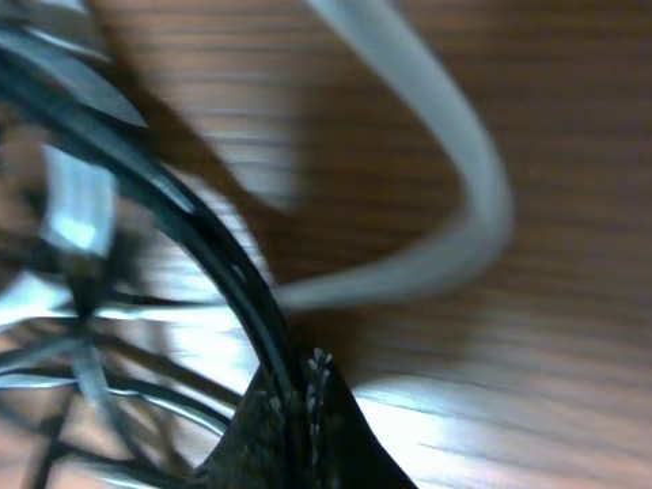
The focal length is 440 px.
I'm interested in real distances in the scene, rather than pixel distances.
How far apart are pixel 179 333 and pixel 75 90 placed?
0.06 meters

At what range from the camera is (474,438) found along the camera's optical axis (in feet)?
0.32

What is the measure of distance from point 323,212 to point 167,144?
3.4cm

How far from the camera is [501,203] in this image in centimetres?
8.2

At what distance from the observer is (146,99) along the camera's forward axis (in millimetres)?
83

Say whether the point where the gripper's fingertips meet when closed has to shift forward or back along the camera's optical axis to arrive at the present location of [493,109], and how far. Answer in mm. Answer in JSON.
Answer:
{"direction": "back", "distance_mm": 17}

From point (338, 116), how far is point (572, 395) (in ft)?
0.23

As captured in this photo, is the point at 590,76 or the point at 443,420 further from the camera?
the point at 443,420

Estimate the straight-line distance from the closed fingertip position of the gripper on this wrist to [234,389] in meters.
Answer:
0.01

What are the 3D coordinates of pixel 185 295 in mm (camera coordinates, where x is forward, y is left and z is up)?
(95, 31, -11)

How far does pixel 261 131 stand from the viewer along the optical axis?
83mm

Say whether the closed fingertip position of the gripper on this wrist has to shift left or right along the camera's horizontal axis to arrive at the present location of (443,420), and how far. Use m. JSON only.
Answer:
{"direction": "right", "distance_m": 0.034}

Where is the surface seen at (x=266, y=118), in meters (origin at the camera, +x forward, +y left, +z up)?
(0.082, 0.011, 0.024)

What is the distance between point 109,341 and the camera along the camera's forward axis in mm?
102

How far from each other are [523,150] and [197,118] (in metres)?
0.06

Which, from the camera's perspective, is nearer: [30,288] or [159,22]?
[159,22]

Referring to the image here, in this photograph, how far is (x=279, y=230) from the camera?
0.09 m

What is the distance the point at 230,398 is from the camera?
10.2 cm

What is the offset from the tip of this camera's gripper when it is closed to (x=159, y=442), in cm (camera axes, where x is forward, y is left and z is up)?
(1.5, 3.4, -1.6)

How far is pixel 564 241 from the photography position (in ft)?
0.27

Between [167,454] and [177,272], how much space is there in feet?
0.17

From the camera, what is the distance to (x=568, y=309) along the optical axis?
0.09m

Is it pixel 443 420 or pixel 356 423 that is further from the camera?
pixel 443 420

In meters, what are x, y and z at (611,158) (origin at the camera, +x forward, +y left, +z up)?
(0.077, -0.047, 0.014)

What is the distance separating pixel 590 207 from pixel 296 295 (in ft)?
0.18
